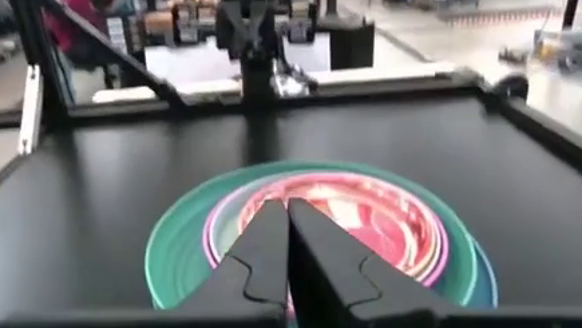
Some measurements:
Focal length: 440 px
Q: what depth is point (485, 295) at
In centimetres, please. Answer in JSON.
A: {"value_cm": 31.5}
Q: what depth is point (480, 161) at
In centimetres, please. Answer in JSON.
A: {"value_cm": 52.1}
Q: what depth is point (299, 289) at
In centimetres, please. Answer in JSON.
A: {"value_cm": 8.9}
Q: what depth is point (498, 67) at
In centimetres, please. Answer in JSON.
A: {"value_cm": 334.2}
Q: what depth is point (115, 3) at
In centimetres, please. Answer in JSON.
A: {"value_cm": 199.2}
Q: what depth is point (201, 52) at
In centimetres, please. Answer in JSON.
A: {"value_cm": 175.3}
